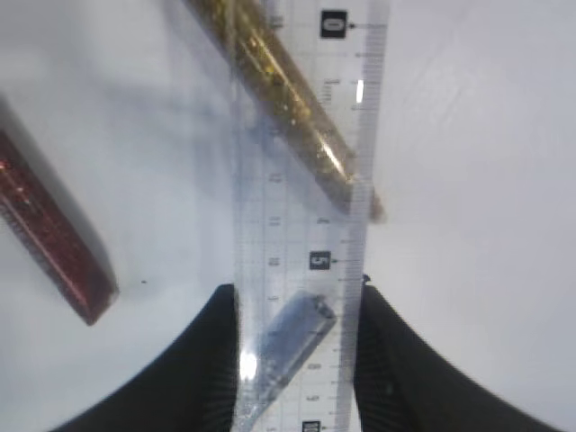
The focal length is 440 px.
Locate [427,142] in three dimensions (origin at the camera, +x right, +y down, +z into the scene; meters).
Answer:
(0.044, -0.018, 0.140)

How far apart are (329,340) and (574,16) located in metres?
0.12

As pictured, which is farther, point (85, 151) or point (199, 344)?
point (85, 151)

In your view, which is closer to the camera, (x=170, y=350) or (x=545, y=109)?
(x=170, y=350)

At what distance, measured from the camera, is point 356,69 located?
0.09 m

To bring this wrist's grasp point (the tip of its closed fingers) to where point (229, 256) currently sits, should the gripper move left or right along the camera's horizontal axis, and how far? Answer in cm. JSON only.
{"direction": "left", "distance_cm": 2.3}

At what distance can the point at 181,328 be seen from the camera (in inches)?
6.40

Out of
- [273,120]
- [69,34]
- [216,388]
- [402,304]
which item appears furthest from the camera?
[402,304]

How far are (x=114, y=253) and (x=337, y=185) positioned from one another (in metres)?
0.09

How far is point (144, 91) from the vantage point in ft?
0.43

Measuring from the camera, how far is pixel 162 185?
14.1 centimetres

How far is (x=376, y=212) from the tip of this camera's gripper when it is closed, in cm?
4.7

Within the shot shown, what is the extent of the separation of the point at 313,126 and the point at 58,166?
87mm

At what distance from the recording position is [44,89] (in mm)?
128

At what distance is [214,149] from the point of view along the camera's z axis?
0.14 metres

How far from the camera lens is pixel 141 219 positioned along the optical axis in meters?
0.14

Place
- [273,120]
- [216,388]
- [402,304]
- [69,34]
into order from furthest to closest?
1. [402,304]
2. [69,34]
3. [273,120]
4. [216,388]

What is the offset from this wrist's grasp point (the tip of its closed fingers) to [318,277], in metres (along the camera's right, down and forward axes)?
(0.005, -0.013, -0.011)

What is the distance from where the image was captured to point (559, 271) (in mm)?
160

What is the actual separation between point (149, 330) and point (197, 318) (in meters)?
0.07

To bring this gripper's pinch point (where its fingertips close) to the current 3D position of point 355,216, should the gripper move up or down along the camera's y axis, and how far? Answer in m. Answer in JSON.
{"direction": "up", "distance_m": 0.028}

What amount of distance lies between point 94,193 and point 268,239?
0.219 feet

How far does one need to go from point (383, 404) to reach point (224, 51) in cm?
9.9

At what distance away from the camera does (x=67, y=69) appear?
127 mm

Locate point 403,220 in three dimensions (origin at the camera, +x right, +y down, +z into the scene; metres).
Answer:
(0.039, 0.007, 0.150)

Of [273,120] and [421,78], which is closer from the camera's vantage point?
[273,120]

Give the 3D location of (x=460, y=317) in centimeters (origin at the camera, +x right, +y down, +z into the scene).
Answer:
(6.4, 4.3, 16.6)
